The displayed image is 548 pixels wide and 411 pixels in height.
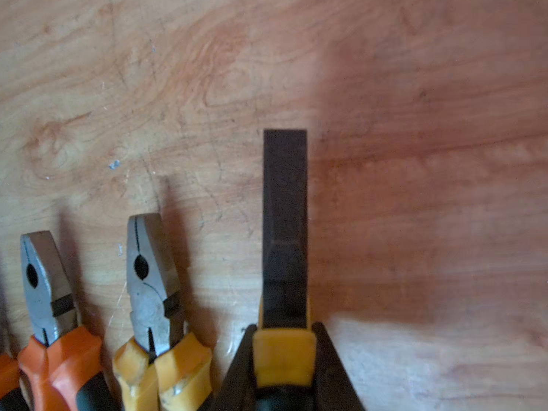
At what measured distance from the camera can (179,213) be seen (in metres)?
0.128

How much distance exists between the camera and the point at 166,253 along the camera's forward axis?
0.118 metres

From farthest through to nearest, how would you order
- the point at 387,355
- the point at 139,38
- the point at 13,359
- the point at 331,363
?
the point at 13,359, the point at 139,38, the point at 387,355, the point at 331,363

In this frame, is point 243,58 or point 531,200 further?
point 243,58

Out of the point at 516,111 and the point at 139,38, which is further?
the point at 139,38

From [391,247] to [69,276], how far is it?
0.608ft

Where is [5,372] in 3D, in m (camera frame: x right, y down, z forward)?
(-0.178, 0.104, 0.179)

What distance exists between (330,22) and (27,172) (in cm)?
19.7

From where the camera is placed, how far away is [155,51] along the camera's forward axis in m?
0.122

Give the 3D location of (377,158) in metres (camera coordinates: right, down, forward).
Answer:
(0.040, -0.017, 0.094)

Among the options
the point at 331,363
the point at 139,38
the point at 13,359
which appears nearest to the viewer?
the point at 331,363

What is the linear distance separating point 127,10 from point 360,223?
14.9cm

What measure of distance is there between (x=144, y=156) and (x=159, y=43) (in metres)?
0.052

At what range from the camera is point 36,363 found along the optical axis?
149mm

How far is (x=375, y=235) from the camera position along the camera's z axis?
9.8cm

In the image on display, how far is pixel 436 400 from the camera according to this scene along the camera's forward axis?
0.097 m

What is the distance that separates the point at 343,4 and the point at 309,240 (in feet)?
0.287

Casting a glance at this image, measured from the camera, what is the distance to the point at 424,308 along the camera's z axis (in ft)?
0.310

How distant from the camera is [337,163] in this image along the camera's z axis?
9.9 cm

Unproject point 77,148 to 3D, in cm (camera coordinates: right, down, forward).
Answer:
(-11.2, -3.1, 14.7)

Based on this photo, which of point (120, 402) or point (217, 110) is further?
point (120, 402)

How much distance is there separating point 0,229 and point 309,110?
0.734 feet

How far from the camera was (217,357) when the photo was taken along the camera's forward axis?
131mm
